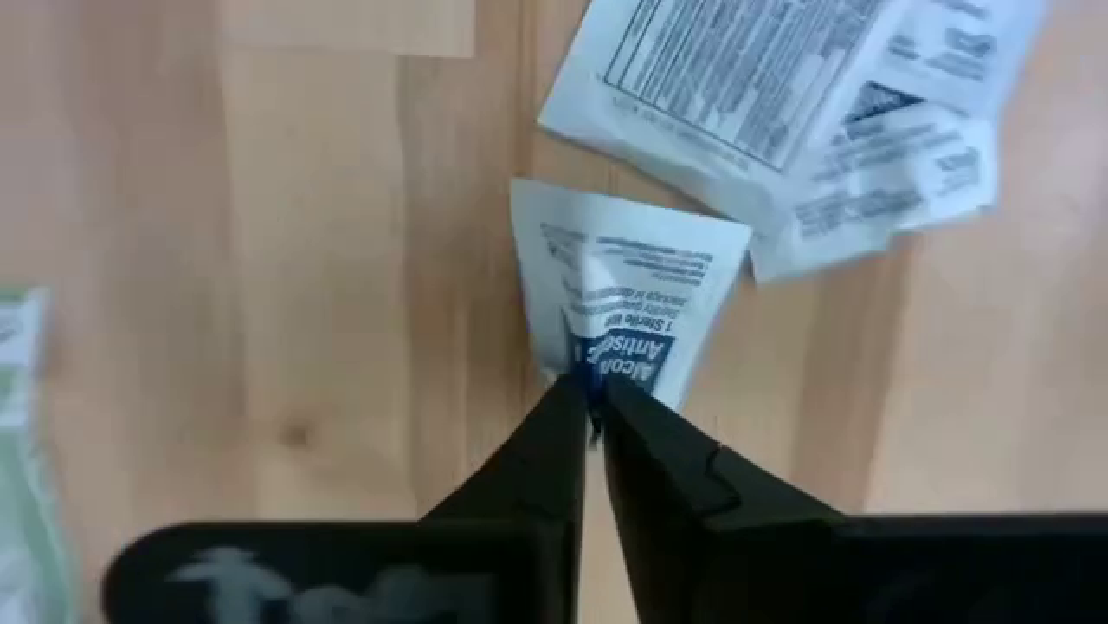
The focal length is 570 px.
For a two-finger grasp, how wide is the small white-blue packet at pixel (629, 262)?
[a] 1.6 cm [b] 4.1 cm [c] 2.6 cm [d] 1.0 cm
[b]
